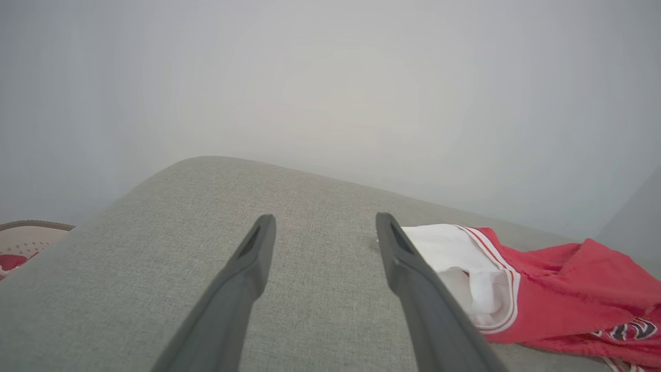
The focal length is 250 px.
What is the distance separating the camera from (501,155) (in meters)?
0.562

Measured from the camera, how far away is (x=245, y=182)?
1.242ft

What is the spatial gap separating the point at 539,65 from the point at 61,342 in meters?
0.753

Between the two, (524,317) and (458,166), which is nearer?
(524,317)

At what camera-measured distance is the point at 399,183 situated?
0.613 meters

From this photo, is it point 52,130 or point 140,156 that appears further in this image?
point 140,156

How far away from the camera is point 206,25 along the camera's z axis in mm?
477

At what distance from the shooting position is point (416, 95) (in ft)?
1.687

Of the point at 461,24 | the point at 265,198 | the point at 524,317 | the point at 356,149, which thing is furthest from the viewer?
the point at 356,149

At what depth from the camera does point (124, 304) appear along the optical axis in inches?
7.98

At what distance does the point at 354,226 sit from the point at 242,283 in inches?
9.85

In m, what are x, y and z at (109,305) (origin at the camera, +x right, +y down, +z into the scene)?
(-0.181, 0.105, 0.200)

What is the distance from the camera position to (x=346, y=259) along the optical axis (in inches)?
10.63

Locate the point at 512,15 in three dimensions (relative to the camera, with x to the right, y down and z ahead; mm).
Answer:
(328, -292, 434)

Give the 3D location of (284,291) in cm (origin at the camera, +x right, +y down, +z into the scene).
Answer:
(-4.1, 10.3, 23.0)

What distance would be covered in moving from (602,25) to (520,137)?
24.1 cm

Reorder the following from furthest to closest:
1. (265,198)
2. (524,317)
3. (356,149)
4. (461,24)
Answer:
(356,149), (461,24), (265,198), (524,317)

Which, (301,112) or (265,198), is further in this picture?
(301,112)

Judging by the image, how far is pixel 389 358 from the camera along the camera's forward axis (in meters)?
0.193

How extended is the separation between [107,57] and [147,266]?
0.536 m

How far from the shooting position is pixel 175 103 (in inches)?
21.98

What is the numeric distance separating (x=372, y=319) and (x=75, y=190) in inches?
30.13

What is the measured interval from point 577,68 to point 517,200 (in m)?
0.308
